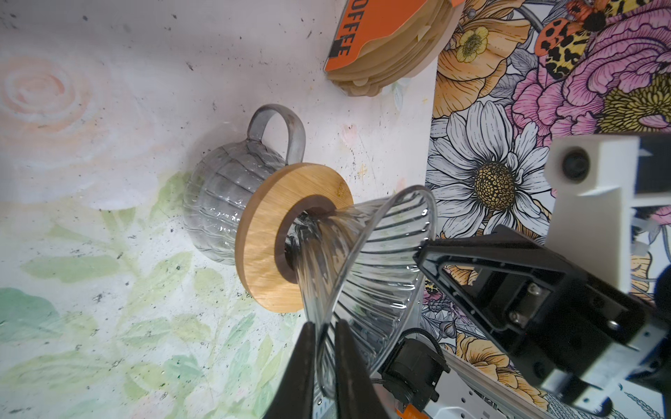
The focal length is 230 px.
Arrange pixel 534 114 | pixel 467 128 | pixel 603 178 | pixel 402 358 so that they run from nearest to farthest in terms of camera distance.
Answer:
pixel 603 178
pixel 402 358
pixel 534 114
pixel 467 128

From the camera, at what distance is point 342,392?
0.065m

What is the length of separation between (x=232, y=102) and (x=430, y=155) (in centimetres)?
53.7

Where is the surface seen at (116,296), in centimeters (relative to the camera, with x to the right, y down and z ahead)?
(-16.3, 7.0, 18.3)

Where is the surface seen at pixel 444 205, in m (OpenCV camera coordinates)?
(0.309, 0.008, 0.620)

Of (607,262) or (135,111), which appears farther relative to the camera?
(135,111)

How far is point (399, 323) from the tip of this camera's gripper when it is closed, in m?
0.086

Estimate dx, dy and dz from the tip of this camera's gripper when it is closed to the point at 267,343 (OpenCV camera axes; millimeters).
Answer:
(-76, 120, 211)

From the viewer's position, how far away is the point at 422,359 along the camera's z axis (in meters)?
0.381

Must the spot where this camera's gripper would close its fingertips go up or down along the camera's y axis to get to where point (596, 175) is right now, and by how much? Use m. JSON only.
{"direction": "up", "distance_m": 0.064}

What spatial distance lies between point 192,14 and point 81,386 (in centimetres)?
27.9

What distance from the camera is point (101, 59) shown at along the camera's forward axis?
0.500 feet

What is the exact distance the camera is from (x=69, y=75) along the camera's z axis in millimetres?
144

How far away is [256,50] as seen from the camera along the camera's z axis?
0.222m

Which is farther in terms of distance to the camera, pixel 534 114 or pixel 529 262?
pixel 534 114

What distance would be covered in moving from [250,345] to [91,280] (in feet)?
0.580

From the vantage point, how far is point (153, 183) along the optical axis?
0.186m

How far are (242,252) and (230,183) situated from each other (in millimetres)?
61

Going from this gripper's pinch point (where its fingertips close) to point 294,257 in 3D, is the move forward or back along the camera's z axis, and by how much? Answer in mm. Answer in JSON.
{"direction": "forward", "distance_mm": 65}

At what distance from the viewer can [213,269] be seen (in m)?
0.234

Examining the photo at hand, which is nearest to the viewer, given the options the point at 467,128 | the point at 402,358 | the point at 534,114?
the point at 402,358

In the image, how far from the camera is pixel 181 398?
237 mm

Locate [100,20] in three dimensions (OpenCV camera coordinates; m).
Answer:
(-0.143, -0.107, 0.149)

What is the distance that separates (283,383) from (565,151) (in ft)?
0.654

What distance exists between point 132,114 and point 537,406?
36.88 inches

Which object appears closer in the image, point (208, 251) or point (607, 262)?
point (607, 262)

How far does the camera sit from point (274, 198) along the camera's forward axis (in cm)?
13.9
